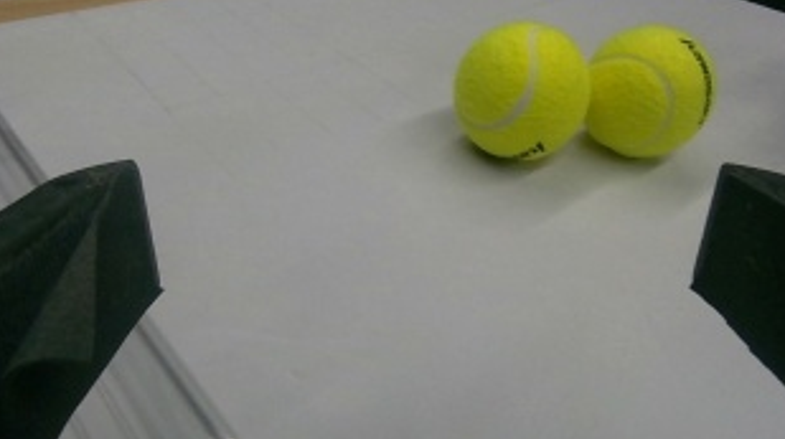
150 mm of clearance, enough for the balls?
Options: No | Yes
Yes
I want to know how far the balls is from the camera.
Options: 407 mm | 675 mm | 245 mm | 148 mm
245 mm
